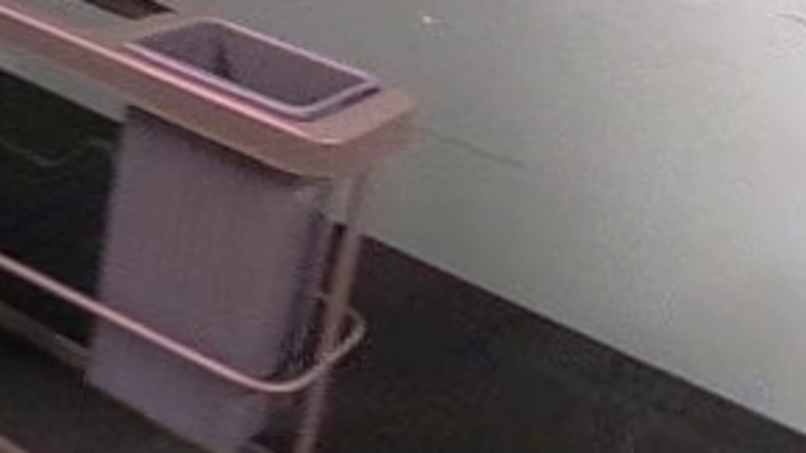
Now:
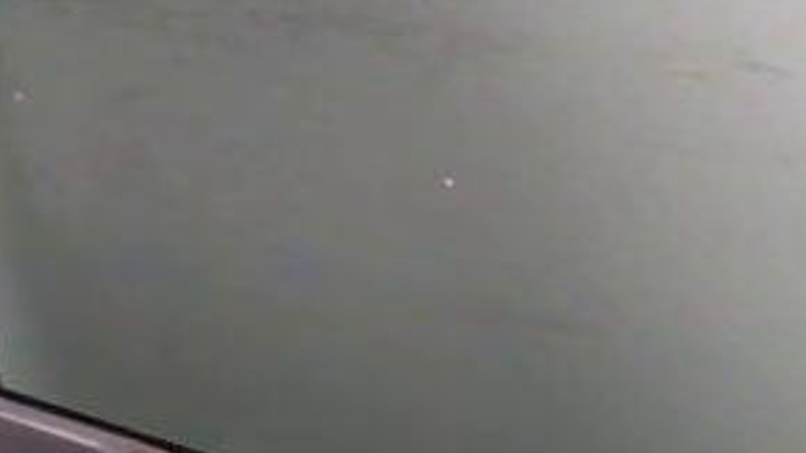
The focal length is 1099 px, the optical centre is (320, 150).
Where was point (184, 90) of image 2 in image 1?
out of view
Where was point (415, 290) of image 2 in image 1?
hidden
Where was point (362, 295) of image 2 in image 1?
hidden
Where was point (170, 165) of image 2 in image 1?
out of view
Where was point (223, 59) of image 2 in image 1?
out of view
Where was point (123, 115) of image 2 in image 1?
out of view
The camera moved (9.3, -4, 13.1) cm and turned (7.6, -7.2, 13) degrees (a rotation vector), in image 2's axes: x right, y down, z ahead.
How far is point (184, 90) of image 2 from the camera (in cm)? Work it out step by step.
Match in image 1: out of view, so can't triangulate
Depth: about 84.9 cm
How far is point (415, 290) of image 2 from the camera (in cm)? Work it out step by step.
Match in image 1: hidden, so can't triangulate
Depth: about 78.6 cm
